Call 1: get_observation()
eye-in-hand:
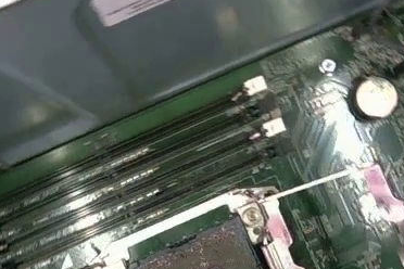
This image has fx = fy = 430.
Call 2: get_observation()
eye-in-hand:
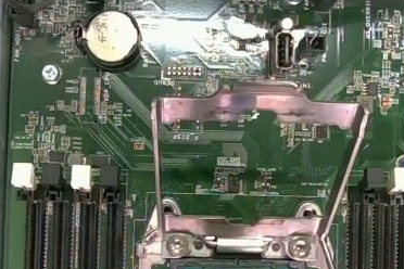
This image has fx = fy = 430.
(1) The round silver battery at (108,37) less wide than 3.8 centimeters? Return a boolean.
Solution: true
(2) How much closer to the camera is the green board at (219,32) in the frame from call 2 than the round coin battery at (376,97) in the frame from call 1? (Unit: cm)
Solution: 3.5
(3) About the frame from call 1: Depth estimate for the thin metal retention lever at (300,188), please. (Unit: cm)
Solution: 21.1
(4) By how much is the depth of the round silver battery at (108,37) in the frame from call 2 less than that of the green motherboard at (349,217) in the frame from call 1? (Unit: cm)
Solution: 4.7
